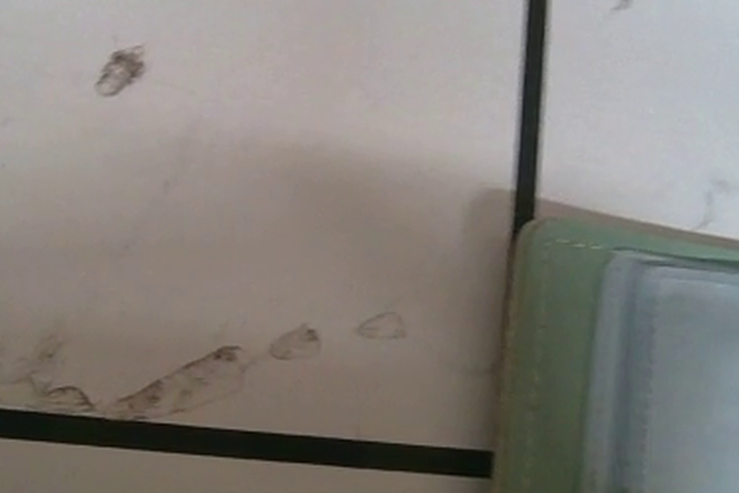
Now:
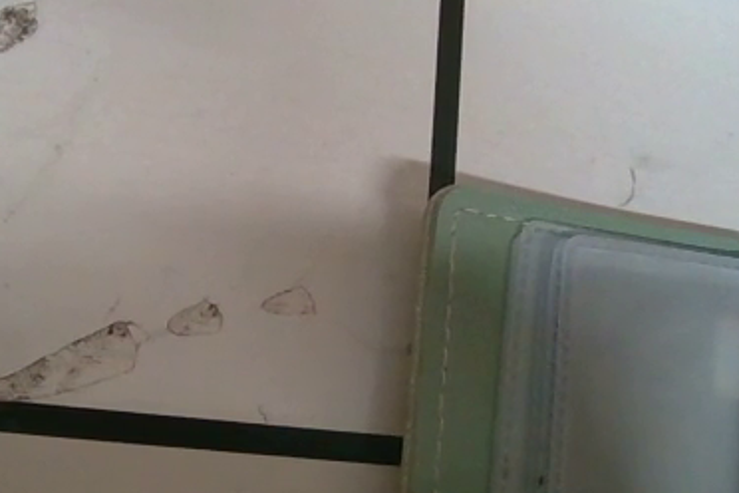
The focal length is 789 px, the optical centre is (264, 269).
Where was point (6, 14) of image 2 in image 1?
[117, 59]
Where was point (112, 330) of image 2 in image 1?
[219, 355]
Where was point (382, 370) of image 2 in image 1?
[468, 389]
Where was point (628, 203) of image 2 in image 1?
[705, 226]
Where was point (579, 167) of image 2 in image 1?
[657, 192]
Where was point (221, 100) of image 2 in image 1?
[317, 135]
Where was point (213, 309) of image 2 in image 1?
[311, 333]
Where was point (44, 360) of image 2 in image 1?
[159, 383]
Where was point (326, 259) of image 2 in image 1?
[416, 285]
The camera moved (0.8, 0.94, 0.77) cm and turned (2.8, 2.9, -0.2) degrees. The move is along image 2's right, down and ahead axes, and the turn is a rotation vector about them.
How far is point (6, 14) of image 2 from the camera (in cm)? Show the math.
Same point in image 1: (117, 59)
Lens distortion: small
Corrected for the turn = (117, 59) rotated by (-2.8, -2.9, 0.2) degrees = (78, 97)
Shift in y = 97 - 14 = 83 px
Pixels from centre = 97 - 269 = -172 px
Depth = (focal length × move down - pixels from centre × move ahead) / shift = (789 × 0.94 - (-172) × 0.77) / 83 = (741.66 - (-132.44)) / 83 = 874.1 / 83 = 10.5 cm
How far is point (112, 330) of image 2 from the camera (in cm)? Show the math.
Same point in image 1: (219, 355)
Lens distortion: small
Corrected for the turn = (219, 355) rotated by (-2.8, -2.9, 0.2) degrees = (178, 394)
Shift in x = 178 - 112 = 66 px
Pixels from centre = 178 - 264 = -86 px
Depth = (focal length × move right - pixels from centre × move ahead) / shift = (789 × 0.8 - (-86) × 0.77) / 66 = (631.2 - (-66.22)) / 66 = 697.42 / 66 = 10.6 cm
